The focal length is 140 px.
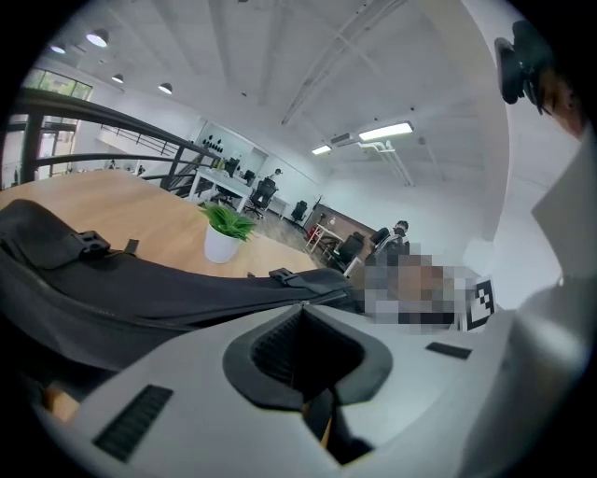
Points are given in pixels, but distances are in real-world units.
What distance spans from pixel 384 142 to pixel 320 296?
3187 mm

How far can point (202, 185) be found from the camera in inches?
94.34

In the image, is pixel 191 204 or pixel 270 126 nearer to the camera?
pixel 191 204

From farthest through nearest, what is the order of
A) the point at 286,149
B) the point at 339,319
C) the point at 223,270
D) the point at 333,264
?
the point at 286,149
the point at 333,264
the point at 223,270
the point at 339,319

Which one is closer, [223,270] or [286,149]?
[223,270]

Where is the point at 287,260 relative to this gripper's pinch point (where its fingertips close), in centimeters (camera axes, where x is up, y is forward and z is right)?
(-5.7, 53.1, -6.0)

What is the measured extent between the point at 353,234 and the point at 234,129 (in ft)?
18.262

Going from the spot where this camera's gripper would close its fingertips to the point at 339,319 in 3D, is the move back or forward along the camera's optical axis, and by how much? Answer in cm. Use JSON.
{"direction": "back", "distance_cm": 3.1}

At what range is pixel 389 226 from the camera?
2.813 m

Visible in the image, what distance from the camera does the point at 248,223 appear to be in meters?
0.375

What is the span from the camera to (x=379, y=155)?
2.900 metres

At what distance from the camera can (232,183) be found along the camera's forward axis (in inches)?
80.01

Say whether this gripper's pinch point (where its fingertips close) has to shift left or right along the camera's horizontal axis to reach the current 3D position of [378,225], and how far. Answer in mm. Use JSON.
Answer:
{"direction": "right", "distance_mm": 1858}

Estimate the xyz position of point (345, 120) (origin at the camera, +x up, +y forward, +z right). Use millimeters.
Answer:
(2925, 2846, 1168)

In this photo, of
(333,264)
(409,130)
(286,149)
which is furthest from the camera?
(286,149)

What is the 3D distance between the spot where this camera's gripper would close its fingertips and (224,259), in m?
0.329

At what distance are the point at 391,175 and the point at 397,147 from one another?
0.897 m

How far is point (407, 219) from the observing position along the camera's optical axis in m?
2.499

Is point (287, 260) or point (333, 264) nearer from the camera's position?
point (287, 260)

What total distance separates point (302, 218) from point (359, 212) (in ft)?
7.948

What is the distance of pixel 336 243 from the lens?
3816 mm

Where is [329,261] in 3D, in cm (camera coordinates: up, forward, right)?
(-68.0, 377.8, 84.2)

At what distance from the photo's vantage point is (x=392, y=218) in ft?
9.188

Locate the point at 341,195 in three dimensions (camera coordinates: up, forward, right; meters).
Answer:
(1.388, 4.475, 1.425)

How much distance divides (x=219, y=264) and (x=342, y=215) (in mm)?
4184

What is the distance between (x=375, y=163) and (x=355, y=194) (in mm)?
1049

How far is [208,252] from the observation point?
0.340 meters
